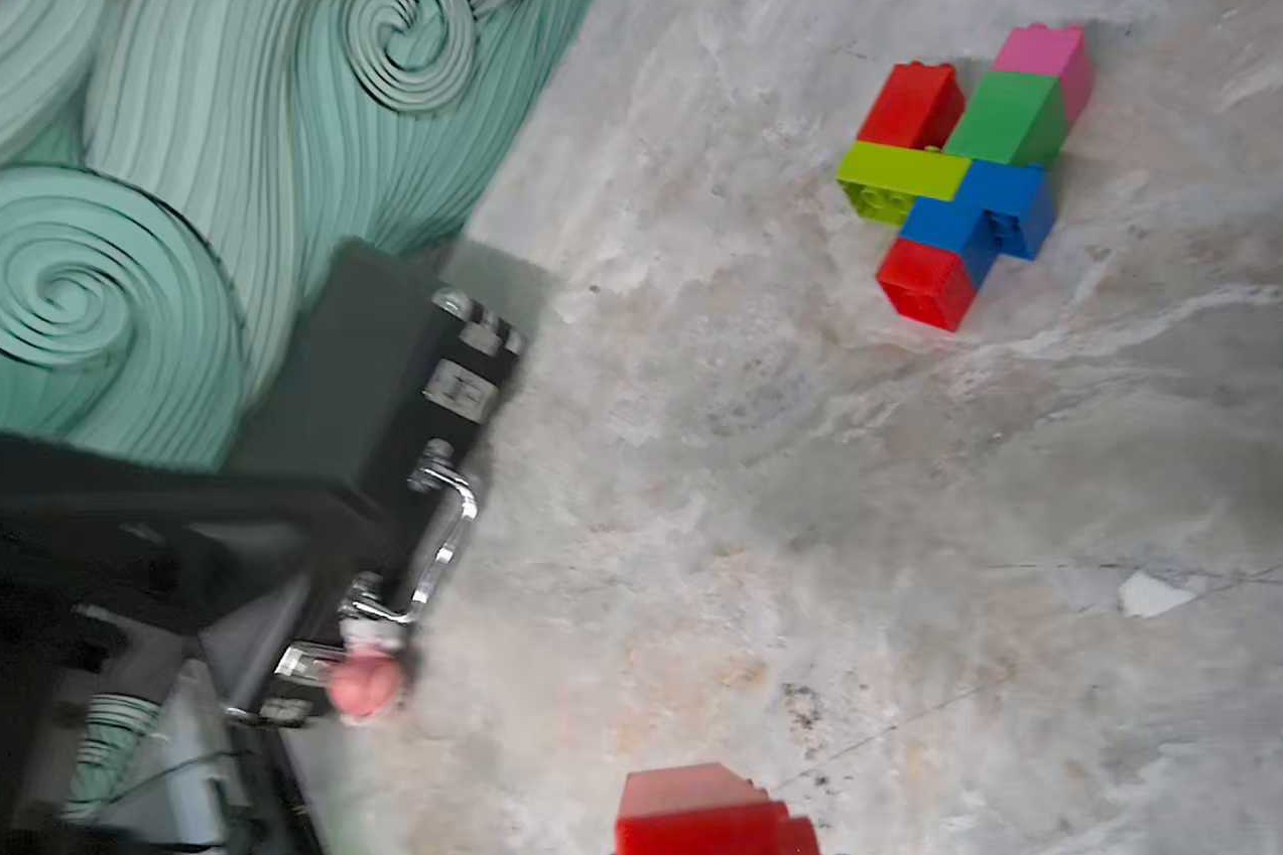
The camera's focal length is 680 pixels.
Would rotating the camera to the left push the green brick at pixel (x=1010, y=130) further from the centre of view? yes
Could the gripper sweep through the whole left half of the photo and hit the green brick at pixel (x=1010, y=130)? no
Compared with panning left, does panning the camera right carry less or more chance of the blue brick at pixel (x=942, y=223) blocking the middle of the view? more
